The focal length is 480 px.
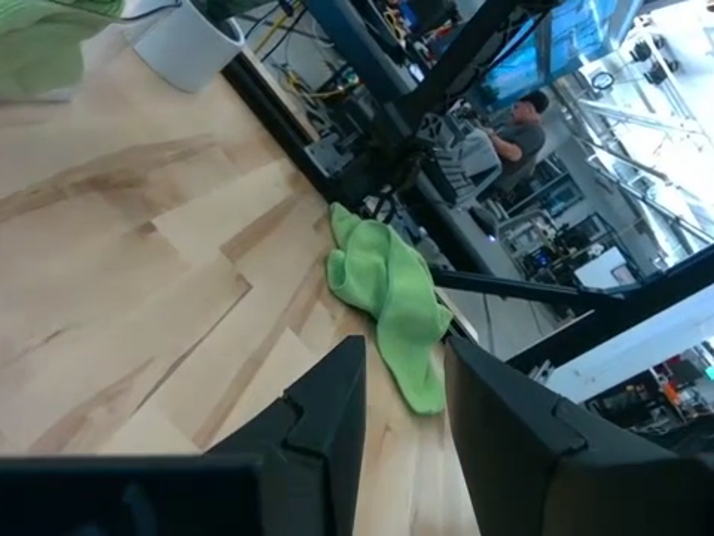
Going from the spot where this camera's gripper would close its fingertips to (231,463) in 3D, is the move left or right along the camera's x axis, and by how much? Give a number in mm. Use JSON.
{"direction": "left", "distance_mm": 21}

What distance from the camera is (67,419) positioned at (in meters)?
0.220

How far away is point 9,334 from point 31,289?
0.098ft

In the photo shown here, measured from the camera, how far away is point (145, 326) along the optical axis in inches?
11.30

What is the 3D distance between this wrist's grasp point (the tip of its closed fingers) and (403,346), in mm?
430

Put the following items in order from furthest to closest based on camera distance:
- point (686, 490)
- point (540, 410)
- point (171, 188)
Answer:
point (171, 188) > point (540, 410) > point (686, 490)

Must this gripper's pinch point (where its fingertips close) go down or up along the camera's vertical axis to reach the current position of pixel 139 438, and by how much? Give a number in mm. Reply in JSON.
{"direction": "down", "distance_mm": 66}

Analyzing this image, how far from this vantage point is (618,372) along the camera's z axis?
3684mm

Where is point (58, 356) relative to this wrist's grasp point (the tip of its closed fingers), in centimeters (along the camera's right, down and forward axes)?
(-15.7, 2.3, 12.5)

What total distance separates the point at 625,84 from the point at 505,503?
17.897 feet

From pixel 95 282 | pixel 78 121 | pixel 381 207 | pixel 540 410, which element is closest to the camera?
pixel 540 410

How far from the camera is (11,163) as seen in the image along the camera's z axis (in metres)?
0.278

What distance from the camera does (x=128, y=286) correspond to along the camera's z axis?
295 millimetres

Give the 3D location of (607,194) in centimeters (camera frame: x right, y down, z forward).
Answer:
(243.9, -71.6, 464.6)

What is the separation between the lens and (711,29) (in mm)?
4183

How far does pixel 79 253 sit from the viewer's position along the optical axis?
28.0 cm

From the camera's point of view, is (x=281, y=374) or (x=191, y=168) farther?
(x=191, y=168)

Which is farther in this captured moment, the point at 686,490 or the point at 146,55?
the point at 146,55

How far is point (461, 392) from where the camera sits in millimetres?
91

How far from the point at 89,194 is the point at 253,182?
216mm

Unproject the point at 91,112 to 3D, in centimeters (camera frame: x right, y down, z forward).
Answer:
(-20.0, -11.7, 36.3)

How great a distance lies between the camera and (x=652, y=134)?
448.3cm

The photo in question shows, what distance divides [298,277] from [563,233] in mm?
4804

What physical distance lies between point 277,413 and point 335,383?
0.044 feet

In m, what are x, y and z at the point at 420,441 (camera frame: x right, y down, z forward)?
(0.063, 0.173, 0.476)

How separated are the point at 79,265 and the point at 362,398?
24.6cm

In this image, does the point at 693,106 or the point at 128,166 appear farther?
the point at 693,106
